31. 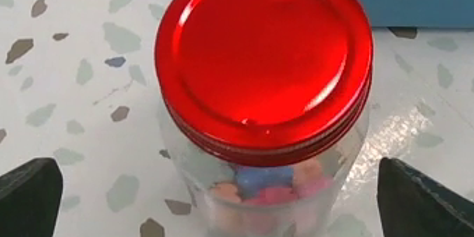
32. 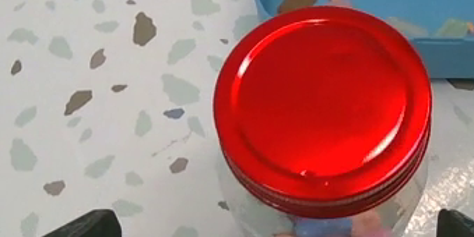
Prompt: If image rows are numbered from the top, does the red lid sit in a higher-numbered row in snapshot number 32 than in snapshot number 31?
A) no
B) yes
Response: B

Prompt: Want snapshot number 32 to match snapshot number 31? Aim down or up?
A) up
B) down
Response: B

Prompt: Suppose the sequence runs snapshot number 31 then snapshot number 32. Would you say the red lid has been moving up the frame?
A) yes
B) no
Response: B

